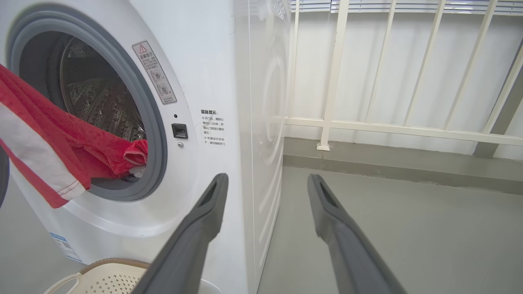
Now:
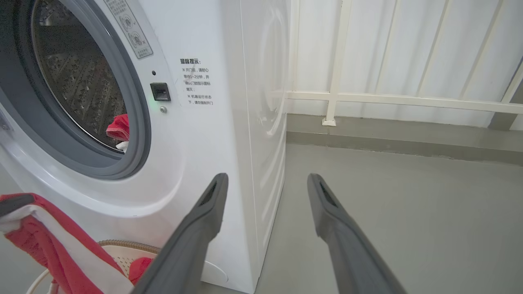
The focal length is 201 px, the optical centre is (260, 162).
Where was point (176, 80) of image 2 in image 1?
[196, 124]
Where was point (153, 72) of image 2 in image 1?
[175, 115]
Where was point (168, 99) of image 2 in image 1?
[186, 137]
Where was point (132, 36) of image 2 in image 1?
[160, 87]
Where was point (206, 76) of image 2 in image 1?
[221, 124]
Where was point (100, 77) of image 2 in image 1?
[113, 102]
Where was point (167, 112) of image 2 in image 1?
[184, 146]
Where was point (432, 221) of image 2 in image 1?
[420, 245]
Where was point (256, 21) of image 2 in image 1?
[261, 75]
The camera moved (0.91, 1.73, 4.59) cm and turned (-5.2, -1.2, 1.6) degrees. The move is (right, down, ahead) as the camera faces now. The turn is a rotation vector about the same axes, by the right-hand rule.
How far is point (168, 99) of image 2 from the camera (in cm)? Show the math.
Match in image 1: (186, 137)
Lens distortion: small
With the camera's turn undone = (186, 137) rotated by (5.2, 1.2, -1.6) degrees = (189, 121)
Parallax in y = 121 − 99 = 22 px
Pixels from centre = 121 − 162 = -41 px
Depth = (focal length × move down − pixels from centre × move ahead) / parallax = (201 × 1.73 − (-41) × 4.59) / 22 = (347.73 − (-188.19)) / 22 = 535.92 / 22 = 24.4 cm
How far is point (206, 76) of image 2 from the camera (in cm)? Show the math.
Match in image 1: (221, 124)
Lens distortion: small
With the camera's turn undone = (221, 124) rotated by (5.2, 1.2, -1.6) degrees = (223, 106)
Parallax in y = 106 − 76 = 30 px
Pixels from centre = 106 − 162 = -56 px
Depth = (focal length × move down − pixels from centre × move ahead) / parallax = (201 × 1.73 − (-56) × 4.59) / 30 = (347.73 − (-257.04)) / 30 = 604.77 / 30 = 20.2 cm
